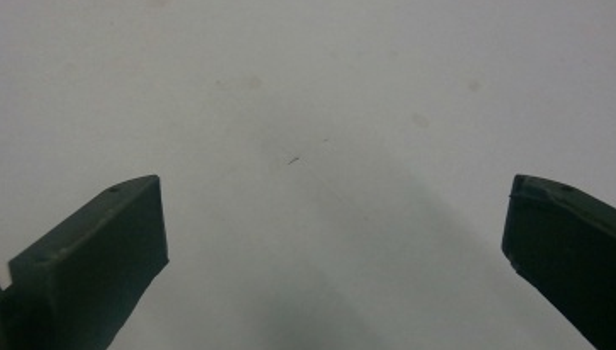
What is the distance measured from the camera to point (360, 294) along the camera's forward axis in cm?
15.4

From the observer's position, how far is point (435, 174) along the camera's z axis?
0.183m

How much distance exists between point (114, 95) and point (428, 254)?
171 mm

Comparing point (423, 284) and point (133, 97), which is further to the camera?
point (133, 97)

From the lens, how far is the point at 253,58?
20.6cm

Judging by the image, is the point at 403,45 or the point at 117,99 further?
the point at 403,45

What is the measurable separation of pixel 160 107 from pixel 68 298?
0.139 metres

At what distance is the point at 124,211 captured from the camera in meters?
0.075

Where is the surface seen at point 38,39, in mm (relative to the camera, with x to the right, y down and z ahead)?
(-148, -74, 197)

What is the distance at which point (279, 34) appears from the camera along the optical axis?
0.709 ft

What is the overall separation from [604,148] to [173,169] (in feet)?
0.738

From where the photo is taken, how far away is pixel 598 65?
0.230 meters

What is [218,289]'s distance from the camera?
0.488 ft

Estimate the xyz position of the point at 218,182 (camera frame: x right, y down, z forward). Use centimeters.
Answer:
(-4.1, 0.3, 17.0)

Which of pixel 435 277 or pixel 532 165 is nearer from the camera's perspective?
pixel 435 277

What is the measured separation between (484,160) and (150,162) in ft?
0.542

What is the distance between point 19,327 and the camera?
0.058 meters

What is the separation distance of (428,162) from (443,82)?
0.184 ft

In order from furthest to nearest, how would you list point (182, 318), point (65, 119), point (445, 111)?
point (445, 111)
point (65, 119)
point (182, 318)

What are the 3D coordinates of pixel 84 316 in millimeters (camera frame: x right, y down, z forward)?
(-40, 26, 66)

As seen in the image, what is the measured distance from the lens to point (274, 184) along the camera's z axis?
0.172 m

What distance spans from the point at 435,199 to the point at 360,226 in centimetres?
4.0

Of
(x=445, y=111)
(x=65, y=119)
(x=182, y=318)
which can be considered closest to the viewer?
(x=182, y=318)
